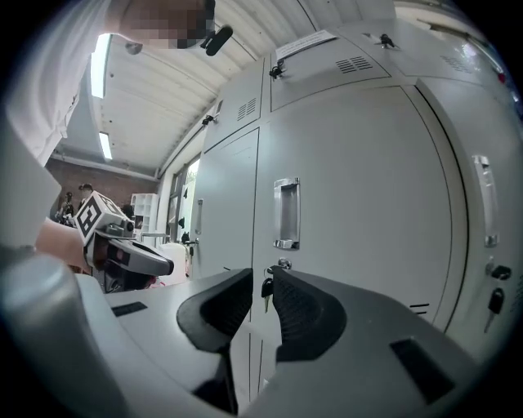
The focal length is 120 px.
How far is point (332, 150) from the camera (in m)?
0.155
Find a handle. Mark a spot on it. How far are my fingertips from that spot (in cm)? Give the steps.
Where the fingertips would meet: at (254, 266), depth ≈ 10.7 cm
Handle: at (286, 213), depth ≈ 18.6 cm
Forward = object depth − fingertip depth = 18.6 − 10.7 = 7.9 cm
Right of the fingertips ≈ 4.4 cm
Down from the fingertips ≈ -4.6 cm
Distance = √(forward² + right² + down²) = √(7.9² + 4.4² + (-4.6)²) = 10.1 cm
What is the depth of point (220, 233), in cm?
28.1
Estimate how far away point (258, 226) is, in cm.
21.6
